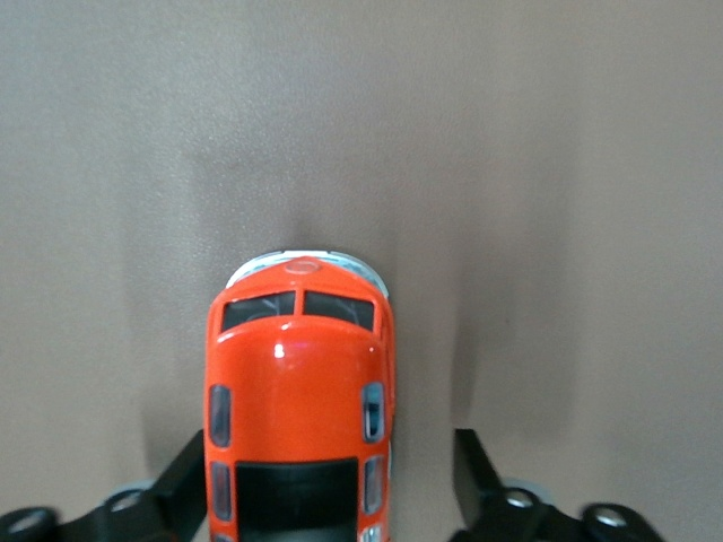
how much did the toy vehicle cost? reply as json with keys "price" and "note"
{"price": null, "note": "can't tell the price from a photo"}
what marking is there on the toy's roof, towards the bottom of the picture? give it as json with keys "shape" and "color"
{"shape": "rectangle", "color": "black"}
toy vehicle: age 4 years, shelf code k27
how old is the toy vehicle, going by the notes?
4 years
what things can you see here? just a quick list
orange toy vehicle, two black gripper fingers, greyish surface
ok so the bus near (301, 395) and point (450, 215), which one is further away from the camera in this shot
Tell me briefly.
Point (450, 215), I'd say.
